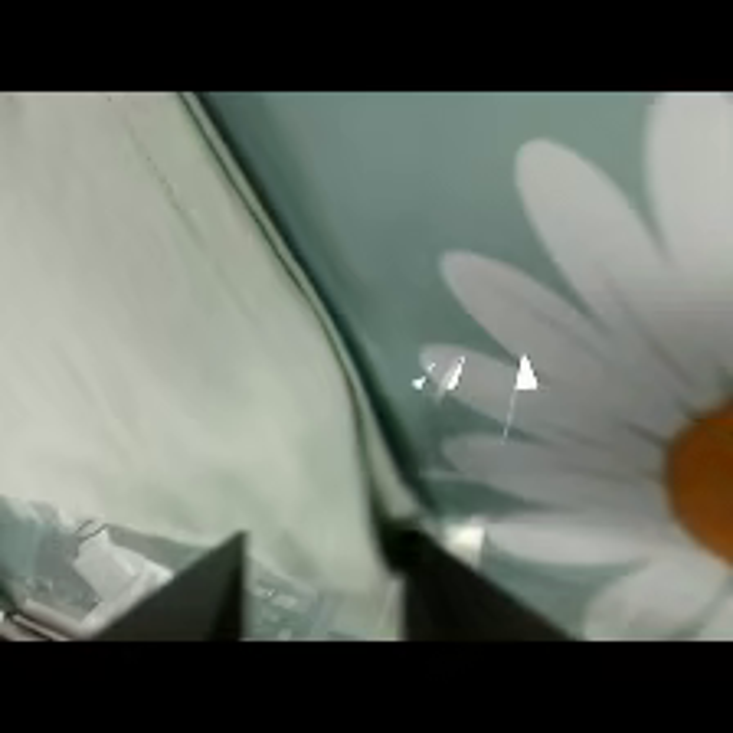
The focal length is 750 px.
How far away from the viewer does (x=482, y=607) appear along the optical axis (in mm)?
146

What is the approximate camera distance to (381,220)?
0.120m

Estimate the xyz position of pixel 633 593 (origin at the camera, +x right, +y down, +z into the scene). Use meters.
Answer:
(0.060, 0.036, 0.144)

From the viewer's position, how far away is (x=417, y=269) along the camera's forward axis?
0.122 metres

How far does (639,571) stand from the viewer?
139 mm

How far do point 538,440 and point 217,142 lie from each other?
78 millimetres

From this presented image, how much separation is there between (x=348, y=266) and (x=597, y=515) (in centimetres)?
6.3

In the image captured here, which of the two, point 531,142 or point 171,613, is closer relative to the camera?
point 531,142

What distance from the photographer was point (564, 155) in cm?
9.6

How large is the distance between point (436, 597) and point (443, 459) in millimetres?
31

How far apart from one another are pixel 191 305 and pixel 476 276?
3.13 inches

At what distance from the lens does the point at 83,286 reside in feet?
0.641

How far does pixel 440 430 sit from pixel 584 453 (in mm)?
29

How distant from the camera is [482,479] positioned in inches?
5.84

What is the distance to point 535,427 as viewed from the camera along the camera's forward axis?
0.428 ft

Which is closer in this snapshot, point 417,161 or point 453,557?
point 417,161

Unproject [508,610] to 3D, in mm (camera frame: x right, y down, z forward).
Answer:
(37, 39, 145)

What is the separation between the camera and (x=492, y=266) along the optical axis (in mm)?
113

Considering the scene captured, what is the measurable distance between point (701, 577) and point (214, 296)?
0.363 feet

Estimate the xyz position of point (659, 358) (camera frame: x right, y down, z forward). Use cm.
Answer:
(4.9, -0.7, 10.7)

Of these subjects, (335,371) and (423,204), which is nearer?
(423,204)
